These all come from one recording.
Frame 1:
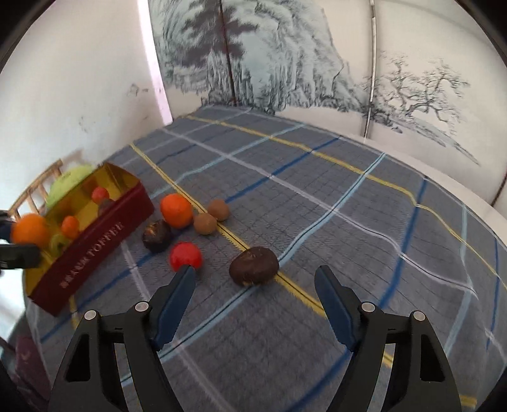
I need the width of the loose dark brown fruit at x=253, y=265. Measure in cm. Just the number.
4.0
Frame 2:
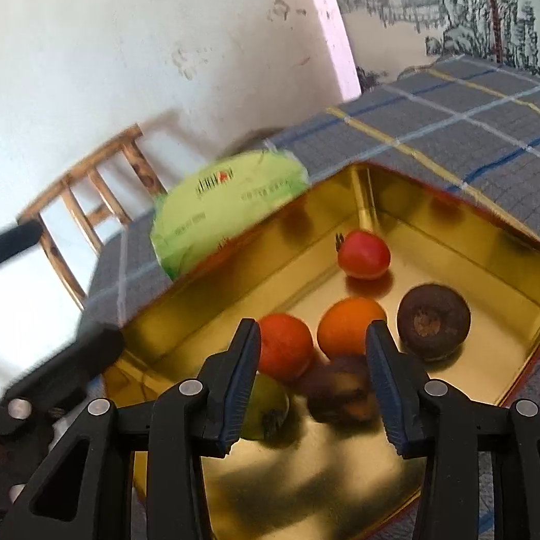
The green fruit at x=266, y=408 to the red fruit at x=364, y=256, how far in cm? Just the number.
10.8
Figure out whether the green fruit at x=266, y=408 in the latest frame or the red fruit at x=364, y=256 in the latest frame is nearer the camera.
green fruit
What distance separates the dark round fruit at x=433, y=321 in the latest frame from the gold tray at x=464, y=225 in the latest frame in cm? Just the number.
6.8
